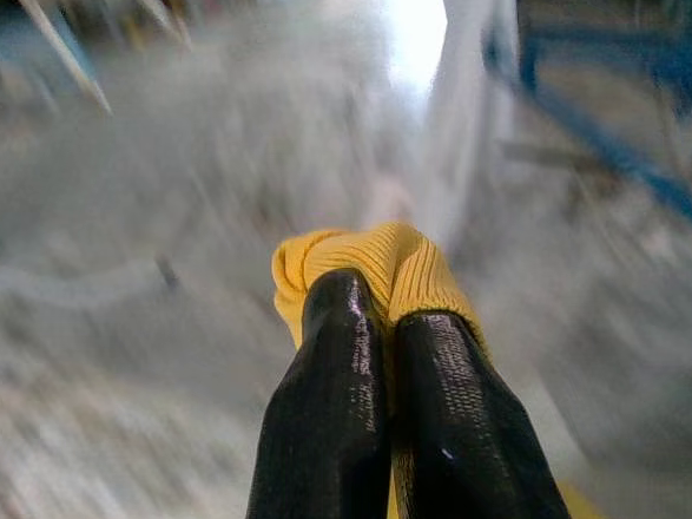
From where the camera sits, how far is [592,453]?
2.661 feet

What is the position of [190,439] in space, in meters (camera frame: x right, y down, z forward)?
(-0.283, 0.327, 0.861)

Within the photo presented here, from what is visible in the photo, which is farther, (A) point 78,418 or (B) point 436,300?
(A) point 78,418

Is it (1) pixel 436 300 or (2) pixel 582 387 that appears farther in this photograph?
(2) pixel 582 387

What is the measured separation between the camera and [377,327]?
7.5 centimetres

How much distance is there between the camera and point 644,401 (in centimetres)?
85.0

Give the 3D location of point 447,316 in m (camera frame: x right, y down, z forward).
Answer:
(0.015, 0.009, 0.073)

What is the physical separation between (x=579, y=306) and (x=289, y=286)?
991 millimetres

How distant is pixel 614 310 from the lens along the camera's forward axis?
0.957 metres

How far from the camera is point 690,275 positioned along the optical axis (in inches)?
39.40

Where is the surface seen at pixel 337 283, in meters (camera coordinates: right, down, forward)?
(-0.001, 0.004, 0.081)

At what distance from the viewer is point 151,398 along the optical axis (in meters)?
0.917

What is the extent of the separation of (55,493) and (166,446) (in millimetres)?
199

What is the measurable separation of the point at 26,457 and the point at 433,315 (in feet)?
3.469

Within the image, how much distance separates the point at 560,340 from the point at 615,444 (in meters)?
0.201

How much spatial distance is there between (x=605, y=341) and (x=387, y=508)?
0.996 m

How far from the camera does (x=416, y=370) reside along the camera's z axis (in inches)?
2.57

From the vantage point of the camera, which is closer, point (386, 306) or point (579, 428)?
point (386, 306)

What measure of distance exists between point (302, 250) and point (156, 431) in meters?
0.899

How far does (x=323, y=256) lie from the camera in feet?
0.325

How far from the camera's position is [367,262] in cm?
8.7
